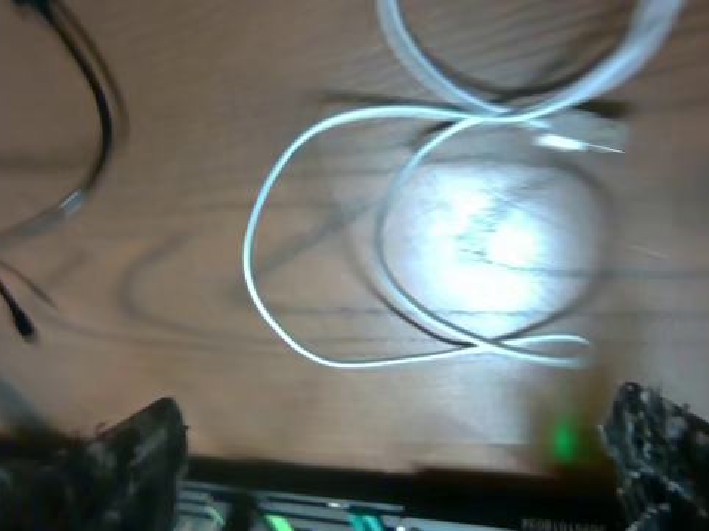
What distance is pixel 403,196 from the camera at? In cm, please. Pixel 403,196 sits about 21.2 cm away.
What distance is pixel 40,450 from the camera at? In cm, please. Pixel 40,450 sits about 50.9 cm away.
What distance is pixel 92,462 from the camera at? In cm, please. Pixel 92,462 sits about 7.3 cm away.
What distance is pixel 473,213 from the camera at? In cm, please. Pixel 473,213 sits about 20.5 cm away.
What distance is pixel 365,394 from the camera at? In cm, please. Pixel 365,394 sits about 29.5 cm away.
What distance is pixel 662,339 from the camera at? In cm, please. Pixel 662,339 sits about 20.5 cm away.
